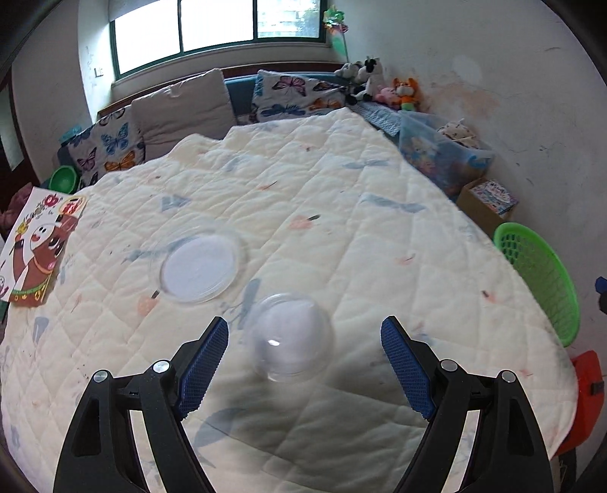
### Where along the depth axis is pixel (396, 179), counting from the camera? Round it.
approximately 32 centimeters

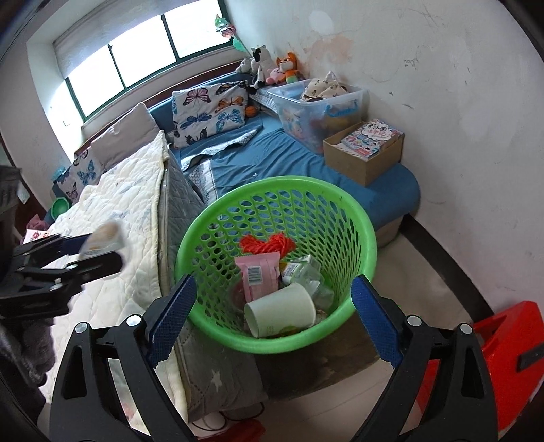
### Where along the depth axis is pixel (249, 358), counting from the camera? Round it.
approximately 34 centimeters

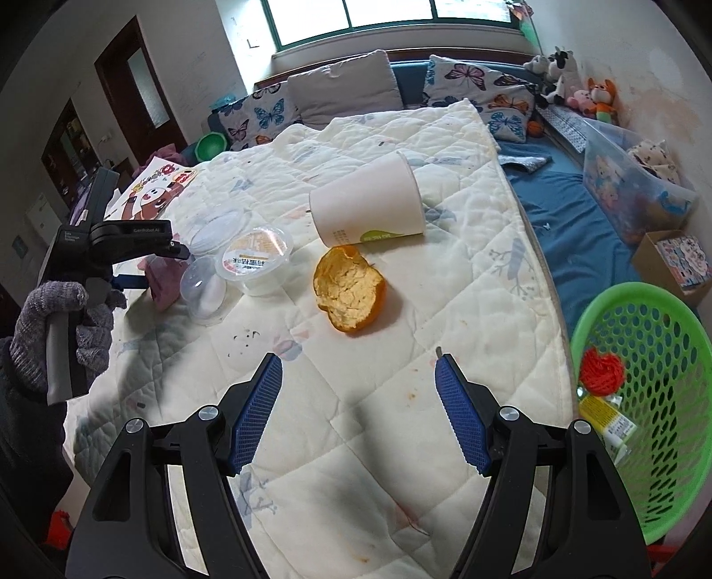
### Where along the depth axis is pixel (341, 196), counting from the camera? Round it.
approximately 20 centimeters

